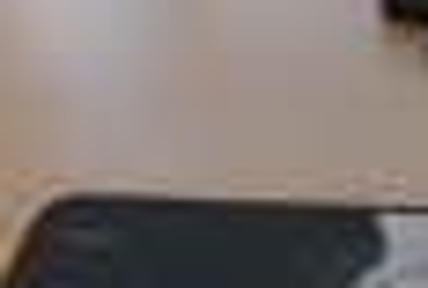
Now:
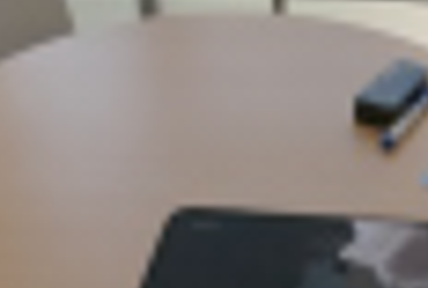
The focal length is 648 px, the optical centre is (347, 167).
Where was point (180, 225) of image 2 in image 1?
[49, 234]
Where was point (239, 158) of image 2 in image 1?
[180, 93]
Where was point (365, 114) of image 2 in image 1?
[398, 6]
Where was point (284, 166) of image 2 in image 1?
[254, 102]
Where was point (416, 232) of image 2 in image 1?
out of view
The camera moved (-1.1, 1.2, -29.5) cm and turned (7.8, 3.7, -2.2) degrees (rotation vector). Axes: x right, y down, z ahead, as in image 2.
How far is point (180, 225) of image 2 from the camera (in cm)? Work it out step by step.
Same point in image 1: (49, 234)
Lens distortion: too large to triangulate
Depth: about 56.3 cm
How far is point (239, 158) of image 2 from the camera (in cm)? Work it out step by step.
Same point in image 1: (180, 93)
Lens distortion: too large to triangulate
Depth: about 66.2 cm
